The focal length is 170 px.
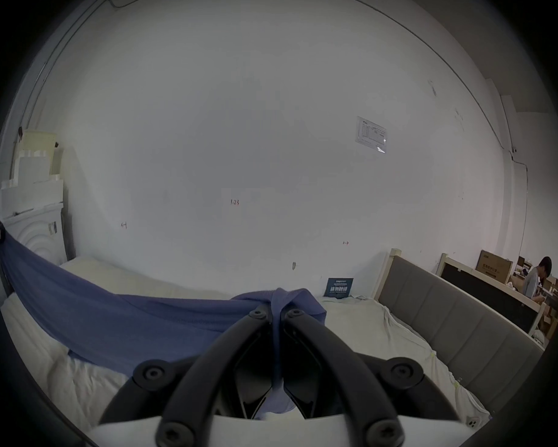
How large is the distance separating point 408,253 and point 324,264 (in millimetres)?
705

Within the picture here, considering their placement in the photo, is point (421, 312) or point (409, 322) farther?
point (409, 322)

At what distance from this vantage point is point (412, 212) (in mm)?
956

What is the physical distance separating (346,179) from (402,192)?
1.443ft

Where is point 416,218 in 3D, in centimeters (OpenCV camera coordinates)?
(97.2, -4.0, 97.4)

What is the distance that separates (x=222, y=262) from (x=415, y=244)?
4.275 ft

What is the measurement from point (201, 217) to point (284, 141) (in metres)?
0.533

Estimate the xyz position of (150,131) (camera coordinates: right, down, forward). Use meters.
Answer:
(-0.651, -0.471, 0.642)

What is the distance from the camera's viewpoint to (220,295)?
805 millimetres

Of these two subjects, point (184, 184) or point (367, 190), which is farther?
point (367, 190)

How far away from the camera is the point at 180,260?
0.788 meters

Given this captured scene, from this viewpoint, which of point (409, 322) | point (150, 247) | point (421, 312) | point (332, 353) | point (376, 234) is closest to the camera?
point (332, 353)

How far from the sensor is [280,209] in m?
0.820

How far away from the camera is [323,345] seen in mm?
57

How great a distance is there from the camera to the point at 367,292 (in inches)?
39.92

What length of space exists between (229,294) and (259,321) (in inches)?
34.19

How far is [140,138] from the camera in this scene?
2.094ft

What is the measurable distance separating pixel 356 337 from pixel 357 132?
39.47 inches

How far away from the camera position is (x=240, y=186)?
2.534 feet

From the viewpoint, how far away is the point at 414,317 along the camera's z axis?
22.93 inches

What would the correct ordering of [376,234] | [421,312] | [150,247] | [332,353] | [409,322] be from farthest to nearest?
[376,234], [150,247], [409,322], [421,312], [332,353]

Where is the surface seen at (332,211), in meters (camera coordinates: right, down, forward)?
(0.272, -0.063, 0.862)

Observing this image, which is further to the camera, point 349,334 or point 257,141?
point 257,141
